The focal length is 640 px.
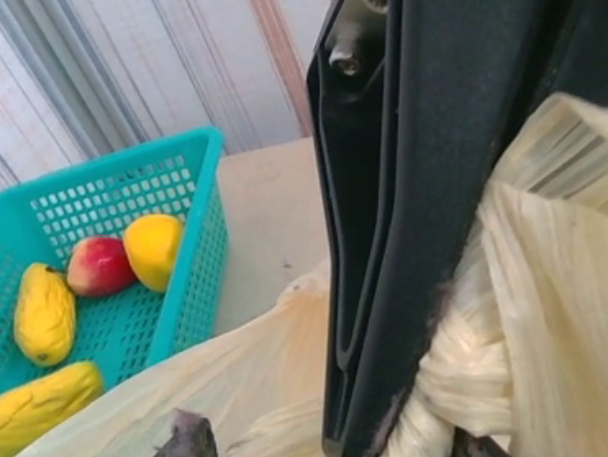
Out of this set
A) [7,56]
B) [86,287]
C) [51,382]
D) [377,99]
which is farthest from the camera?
[7,56]

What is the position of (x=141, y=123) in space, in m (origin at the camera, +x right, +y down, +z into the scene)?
(-0.207, -0.134, 0.817)

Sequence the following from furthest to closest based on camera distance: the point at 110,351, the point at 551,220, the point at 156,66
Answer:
the point at 156,66 > the point at 110,351 > the point at 551,220

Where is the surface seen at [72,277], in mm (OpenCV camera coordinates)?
(-212, 45, 588)

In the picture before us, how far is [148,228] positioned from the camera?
560 millimetres

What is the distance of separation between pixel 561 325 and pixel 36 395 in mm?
460

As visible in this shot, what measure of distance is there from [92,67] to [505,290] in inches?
30.43

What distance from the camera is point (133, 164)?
60.2 centimetres

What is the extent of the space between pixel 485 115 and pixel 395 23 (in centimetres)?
1.7

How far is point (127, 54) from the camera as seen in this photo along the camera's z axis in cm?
75.9

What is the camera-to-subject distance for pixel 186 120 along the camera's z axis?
2.649 feet

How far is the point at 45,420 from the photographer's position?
1.505 feet

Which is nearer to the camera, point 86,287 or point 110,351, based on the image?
point 110,351

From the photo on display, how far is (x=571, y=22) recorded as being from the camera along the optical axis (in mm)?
75

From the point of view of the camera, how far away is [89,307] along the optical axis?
603 millimetres

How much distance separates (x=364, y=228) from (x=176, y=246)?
1.513ft

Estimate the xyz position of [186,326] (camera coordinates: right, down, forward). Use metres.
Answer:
(-0.081, 0.068, 0.442)

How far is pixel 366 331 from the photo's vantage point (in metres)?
0.08

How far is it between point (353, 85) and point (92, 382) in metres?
0.41

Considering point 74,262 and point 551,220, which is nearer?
point 551,220

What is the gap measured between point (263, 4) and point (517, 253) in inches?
26.68

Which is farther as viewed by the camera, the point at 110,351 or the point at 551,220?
the point at 110,351

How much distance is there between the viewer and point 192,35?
73.4 centimetres
